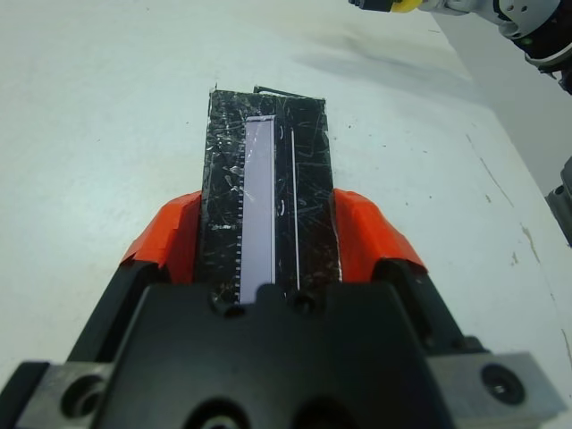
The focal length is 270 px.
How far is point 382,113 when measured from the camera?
246 mm

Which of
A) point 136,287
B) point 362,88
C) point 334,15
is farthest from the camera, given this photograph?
point 334,15

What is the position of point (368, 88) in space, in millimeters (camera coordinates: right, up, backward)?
(99, 137, -268)

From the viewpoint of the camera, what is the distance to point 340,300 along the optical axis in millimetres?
57

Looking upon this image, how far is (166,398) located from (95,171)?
16.5 cm

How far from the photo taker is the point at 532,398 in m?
0.044

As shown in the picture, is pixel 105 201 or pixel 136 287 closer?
pixel 136 287

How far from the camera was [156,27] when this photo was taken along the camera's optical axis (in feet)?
0.906

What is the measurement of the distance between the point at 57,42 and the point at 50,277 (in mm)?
241

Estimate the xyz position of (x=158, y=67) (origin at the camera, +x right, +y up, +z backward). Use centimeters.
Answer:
(-9.7, 13.9, -23.7)

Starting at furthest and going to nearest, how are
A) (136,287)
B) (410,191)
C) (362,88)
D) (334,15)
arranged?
(334,15), (362,88), (410,191), (136,287)

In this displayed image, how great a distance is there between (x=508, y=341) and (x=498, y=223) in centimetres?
8.7

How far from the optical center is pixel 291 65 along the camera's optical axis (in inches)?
10.65

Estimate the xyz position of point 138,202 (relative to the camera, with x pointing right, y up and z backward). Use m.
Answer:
(-0.076, 0.013, -0.157)

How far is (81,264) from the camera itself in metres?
0.133

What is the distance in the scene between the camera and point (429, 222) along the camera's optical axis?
182 mm

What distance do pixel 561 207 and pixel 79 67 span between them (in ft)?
1.468

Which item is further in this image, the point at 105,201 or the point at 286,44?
the point at 286,44

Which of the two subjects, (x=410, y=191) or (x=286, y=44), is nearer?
(x=410, y=191)

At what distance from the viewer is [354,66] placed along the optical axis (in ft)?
0.945

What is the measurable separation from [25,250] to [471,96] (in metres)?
0.410

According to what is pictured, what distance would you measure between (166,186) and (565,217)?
0.341 m

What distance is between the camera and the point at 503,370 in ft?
0.159
